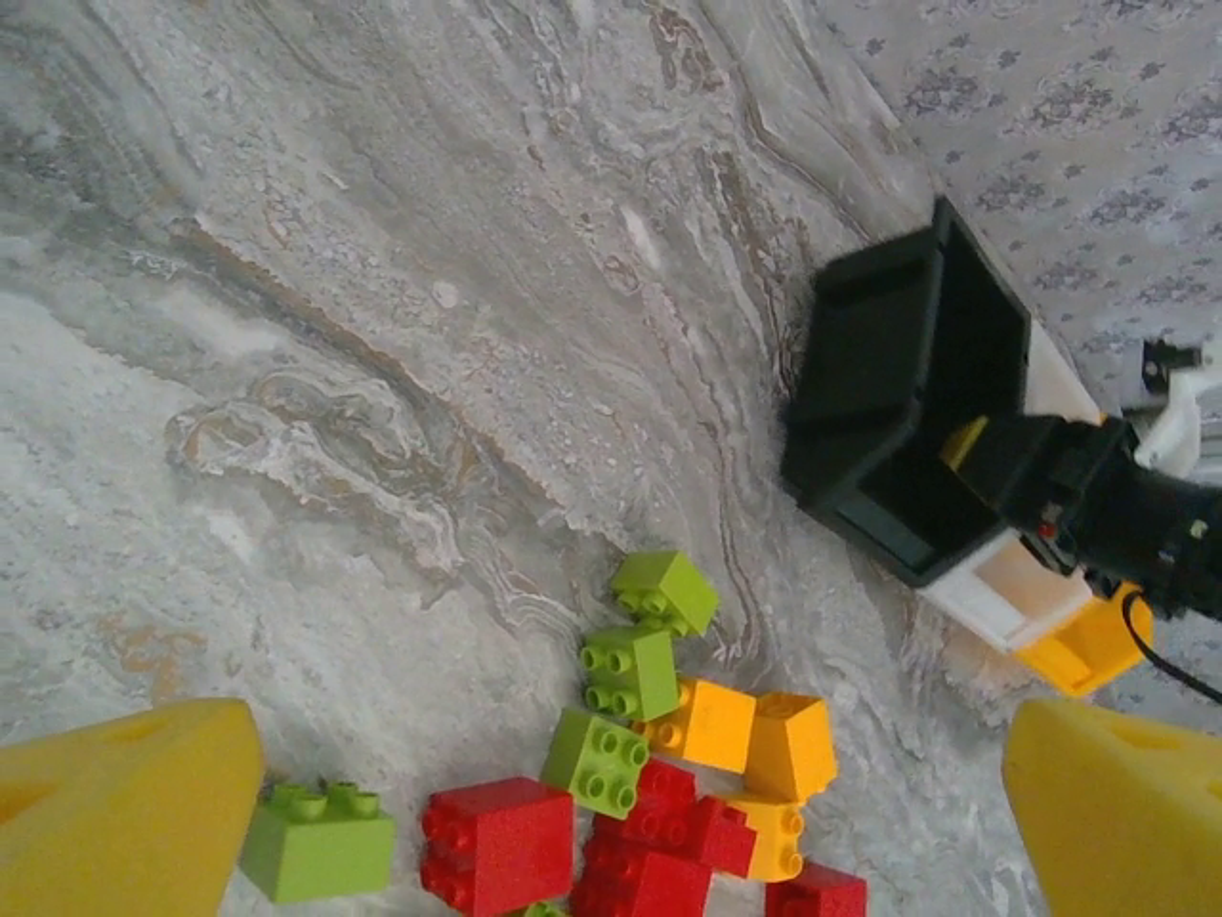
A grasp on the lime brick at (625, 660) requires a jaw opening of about 35 millimeters.
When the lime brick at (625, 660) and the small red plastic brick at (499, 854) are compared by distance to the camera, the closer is the small red plastic brick.
